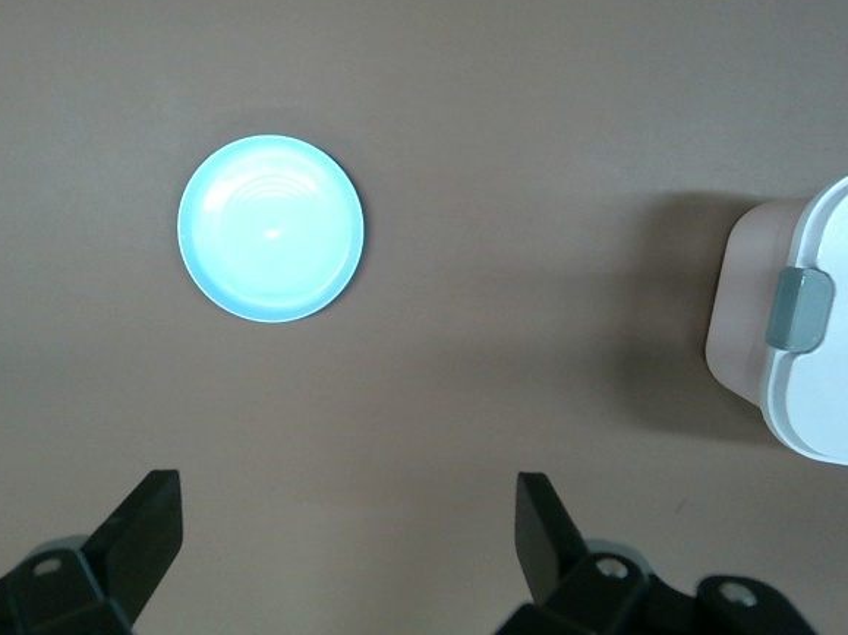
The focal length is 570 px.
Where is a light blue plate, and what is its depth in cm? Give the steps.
Position in the image: (270, 217)
Edge pixels: (205, 162), (337, 294)
Size in pixels = sqrt((337 - 205)^2 + (294 - 162)^2) = 187 px
Real size: about 18.5 cm
Distance = focal length * real size / size in pixels = 570 * 18.5 / 187 = 56.4 cm
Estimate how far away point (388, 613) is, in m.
0.636
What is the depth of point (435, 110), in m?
0.567
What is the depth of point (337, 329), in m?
0.595
